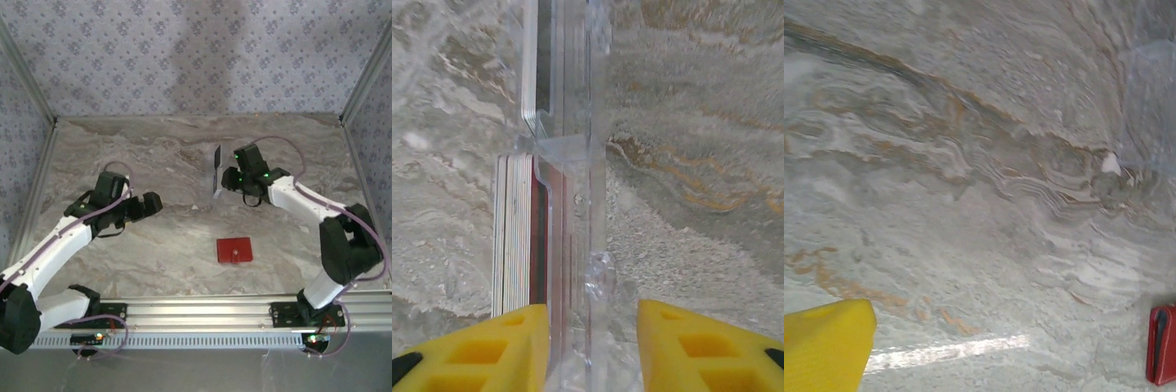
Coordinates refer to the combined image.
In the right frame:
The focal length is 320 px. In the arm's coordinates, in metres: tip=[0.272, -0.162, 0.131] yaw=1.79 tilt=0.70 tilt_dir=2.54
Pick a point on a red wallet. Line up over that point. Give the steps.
Red wallet: pixel (1172, 346)
Spot straight below the gripper: (931, 256)
Gap right in the image ≈ 0.215 m
Gap up in the image ≈ -0.101 m
Image right, in the arm's axes = (cos(yaw), sin(yaw)) = (cos(1.79), sin(1.79)) = (-0.217, 0.976)
Image up, in the arm's axes = (-sin(yaw), cos(yaw)) = (-0.976, -0.217)
Move = gap right · image right + gap up · image up = 0.215 · (-0.217, 0.976) + (-0.101) · (-0.976, -0.217) = (0.052, 0.232) m
New position = tip + move = (0.272, -0.162) + (0.052, 0.232) = (0.324, 0.070) m
Distance to move = √(0.052² + 0.232²) = 0.238 m
Lined up before moving (within 0.02 m)? 0.238 ≥ 0.02, so no
